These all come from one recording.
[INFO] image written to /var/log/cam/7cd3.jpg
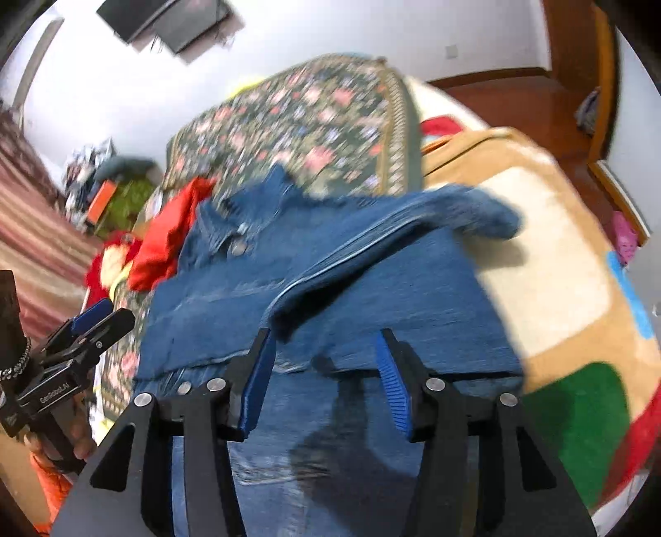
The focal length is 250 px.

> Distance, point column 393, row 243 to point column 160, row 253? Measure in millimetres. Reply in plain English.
Around 480 mm, point to point.
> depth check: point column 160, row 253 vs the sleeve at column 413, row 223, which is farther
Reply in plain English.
Point column 160, row 253 is further away.
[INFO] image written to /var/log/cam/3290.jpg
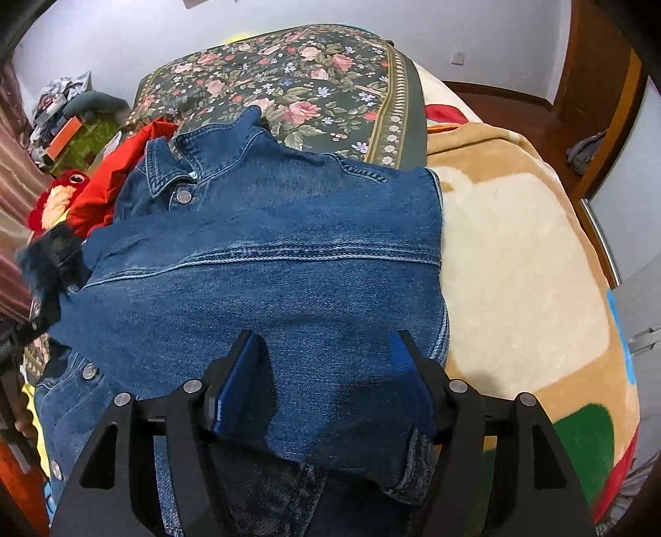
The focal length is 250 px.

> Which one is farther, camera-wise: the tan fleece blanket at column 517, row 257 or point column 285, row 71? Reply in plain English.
Probably point column 285, row 71.
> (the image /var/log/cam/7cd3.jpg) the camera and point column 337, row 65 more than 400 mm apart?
Yes.
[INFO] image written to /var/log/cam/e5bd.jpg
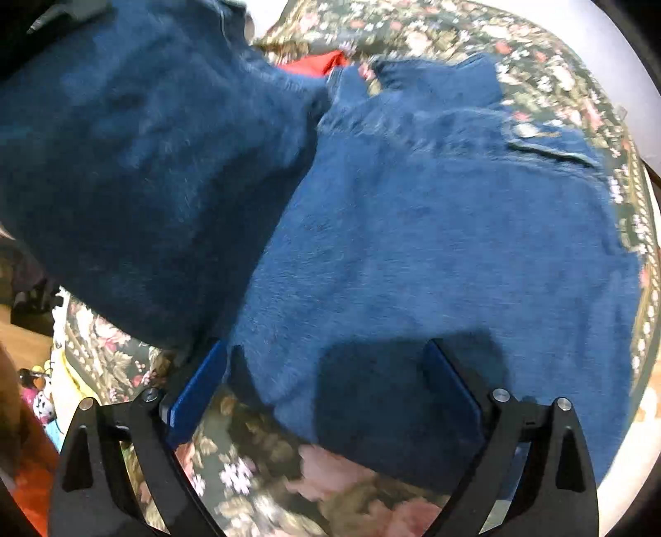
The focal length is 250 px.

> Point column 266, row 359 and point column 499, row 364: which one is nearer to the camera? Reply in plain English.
Point column 499, row 364 is the nearer one.
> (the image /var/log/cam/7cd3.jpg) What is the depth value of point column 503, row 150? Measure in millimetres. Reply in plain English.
Roughly 229 mm from the viewpoint.
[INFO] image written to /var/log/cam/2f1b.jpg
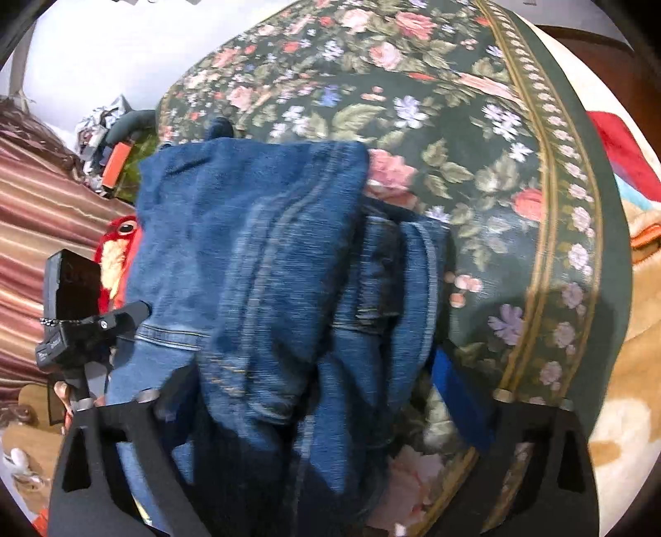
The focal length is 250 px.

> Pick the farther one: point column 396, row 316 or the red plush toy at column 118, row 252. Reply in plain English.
It would be the red plush toy at column 118, row 252.
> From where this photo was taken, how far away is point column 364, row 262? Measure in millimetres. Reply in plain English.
About 83 mm from the camera.
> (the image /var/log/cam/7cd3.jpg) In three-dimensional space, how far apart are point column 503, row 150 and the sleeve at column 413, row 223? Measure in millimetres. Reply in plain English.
Estimated: 218 mm.
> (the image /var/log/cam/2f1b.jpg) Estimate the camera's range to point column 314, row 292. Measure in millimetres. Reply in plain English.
Around 73 mm.
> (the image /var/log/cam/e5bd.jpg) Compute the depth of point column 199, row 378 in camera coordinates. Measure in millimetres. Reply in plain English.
I'd estimate 80 mm.
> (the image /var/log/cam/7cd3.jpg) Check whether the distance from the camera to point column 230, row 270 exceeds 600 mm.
No.
